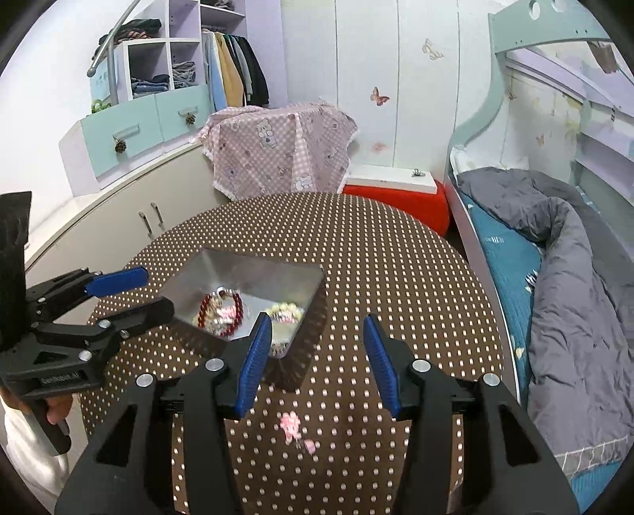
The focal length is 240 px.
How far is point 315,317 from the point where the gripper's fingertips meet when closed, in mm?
72

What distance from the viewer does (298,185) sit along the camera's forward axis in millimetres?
949

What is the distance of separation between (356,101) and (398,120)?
0.950 ft

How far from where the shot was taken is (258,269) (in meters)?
0.236

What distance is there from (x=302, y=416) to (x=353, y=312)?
0.119 metres

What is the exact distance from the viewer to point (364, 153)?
151.7 cm

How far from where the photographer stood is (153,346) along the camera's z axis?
220 millimetres

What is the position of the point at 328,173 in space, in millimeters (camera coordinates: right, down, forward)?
(69, -445, 1235)

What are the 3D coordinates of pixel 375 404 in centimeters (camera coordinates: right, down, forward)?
(4.9, 12.0, 17.1)

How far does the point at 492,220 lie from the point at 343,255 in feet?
3.107

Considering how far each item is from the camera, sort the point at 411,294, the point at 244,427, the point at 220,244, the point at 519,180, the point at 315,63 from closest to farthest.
1. the point at 244,427
2. the point at 411,294
3. the point at 220,244
4. the point at 519,180
5. the point at 315,63

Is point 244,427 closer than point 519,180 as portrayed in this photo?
Yes

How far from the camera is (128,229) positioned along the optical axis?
0.662 meters

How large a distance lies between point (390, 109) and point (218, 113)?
1020mm

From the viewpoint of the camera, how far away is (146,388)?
0.056 metres

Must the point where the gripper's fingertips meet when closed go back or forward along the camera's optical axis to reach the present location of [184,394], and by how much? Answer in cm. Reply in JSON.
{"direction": "back", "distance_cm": 7.2}

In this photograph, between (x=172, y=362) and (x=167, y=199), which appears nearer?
(x=172, y=362)

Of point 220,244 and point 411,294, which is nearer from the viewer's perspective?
point 411,294

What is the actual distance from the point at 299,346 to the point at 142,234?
2.768ft

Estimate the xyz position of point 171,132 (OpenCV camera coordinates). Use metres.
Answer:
(-0.631, -0.551, 0.837)

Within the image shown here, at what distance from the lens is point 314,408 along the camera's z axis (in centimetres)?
17.3

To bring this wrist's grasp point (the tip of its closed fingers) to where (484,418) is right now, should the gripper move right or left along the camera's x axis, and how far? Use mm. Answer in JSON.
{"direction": "right", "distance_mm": 47}

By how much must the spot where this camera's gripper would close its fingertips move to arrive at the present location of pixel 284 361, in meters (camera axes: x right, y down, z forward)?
(-0.021, 0.031, 0.021)

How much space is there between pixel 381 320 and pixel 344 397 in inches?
3.57

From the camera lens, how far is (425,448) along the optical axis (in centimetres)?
4.1

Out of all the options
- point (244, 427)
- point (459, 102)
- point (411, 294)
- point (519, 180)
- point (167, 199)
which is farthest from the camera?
point (459, 102)

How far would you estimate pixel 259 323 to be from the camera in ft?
0.351
